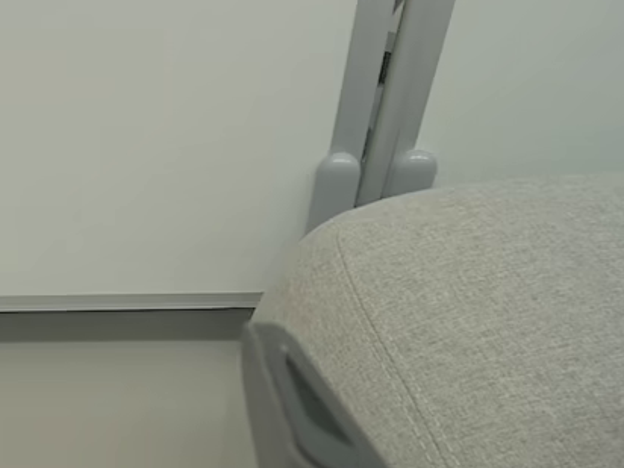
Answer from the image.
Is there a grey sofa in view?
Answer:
Yes.
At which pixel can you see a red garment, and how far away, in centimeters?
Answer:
There isn't a red garment in this view.
